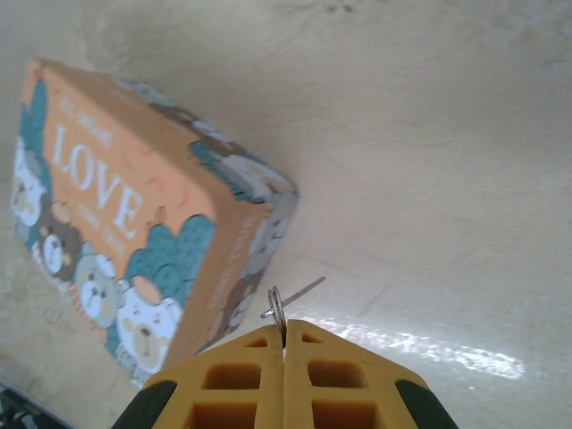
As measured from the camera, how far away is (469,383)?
169mm

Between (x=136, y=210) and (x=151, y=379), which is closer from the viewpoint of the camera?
(x=151, y=379)

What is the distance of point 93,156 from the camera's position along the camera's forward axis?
0.186 metres

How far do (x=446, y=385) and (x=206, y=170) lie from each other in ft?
0.522

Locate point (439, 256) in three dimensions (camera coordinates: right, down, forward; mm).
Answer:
(75, 21, 168)

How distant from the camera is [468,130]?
0.505 feet

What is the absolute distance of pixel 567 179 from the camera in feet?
0.452

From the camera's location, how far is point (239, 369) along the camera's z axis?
73 mm

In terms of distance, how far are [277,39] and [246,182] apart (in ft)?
0.289

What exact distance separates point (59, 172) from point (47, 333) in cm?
31.8

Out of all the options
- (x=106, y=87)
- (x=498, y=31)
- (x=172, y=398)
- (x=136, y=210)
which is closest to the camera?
(x=172, y=398)

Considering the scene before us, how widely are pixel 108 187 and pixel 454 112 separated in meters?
0.172

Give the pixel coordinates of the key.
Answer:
(279, 308)

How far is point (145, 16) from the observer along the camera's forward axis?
254 mm

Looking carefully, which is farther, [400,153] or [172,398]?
[400,153]

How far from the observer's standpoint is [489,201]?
154 millimetres

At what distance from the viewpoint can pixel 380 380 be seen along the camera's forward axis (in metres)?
0.064

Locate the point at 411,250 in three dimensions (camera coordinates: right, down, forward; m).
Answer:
(0.064, 0.019, 0.175)
